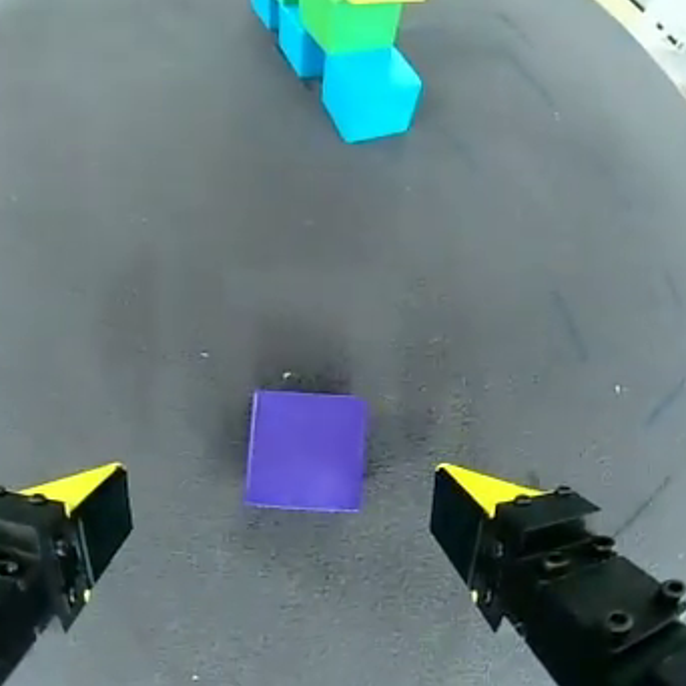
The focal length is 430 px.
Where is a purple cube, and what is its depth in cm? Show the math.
Position in the image: (305, 450)
Endpoints: (247, 447), (365, 455)
Size in the image = √((365 − 247)² + (455 − 447)²) = 118 px
Actual size ≈ 3.0 cm
Distance = focal length × actual size ÷ size in the image = 430 × 3.0 ÷ 118 = 10.9 cm
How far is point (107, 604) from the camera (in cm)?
11.3
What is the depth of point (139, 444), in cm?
13.1
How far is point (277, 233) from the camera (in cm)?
15.3
